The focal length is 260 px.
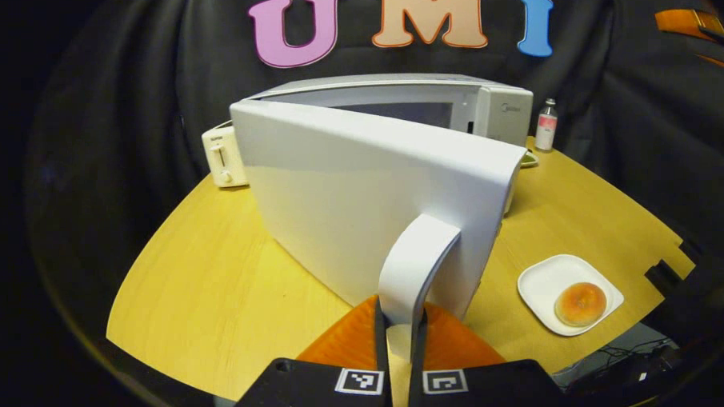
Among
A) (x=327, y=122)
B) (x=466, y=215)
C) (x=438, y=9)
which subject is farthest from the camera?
(x=438, y=9)

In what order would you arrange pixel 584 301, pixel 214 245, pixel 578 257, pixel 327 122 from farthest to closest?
pixel 214 245 → pixel 578 257 → pixel 584 301 → pixel 327 122

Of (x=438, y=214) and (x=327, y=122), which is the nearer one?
(x=438, y=214)

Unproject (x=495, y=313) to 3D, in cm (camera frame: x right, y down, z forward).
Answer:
(14.6, 14.6, 23.8)

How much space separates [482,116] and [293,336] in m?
0.393

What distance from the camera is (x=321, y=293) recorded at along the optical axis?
30.4cm

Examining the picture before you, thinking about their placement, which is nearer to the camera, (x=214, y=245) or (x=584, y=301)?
(x=584, y=301)

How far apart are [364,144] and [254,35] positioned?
769 millimetres

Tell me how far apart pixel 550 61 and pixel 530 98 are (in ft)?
1.986

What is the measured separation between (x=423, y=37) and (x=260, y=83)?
50.3 centimetres

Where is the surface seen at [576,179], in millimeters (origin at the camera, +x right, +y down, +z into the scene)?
(530, -62, 472)

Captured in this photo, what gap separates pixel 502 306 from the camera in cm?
24.4

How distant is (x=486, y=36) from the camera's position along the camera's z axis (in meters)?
0.534

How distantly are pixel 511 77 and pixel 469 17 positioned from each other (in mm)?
263

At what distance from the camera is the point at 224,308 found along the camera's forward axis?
0.913 ft

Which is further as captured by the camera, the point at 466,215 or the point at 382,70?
the point at 382,70

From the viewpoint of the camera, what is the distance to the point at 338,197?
0.544ft

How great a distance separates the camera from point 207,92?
2.130 ft

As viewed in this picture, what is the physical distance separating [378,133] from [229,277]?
337 millimetres

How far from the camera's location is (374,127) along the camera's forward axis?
0.121 metres

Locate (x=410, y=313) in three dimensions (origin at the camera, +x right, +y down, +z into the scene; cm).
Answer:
(2.0, 5.7, 10.5)

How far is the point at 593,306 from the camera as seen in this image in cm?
17.8

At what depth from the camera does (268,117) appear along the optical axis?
0.632 feet
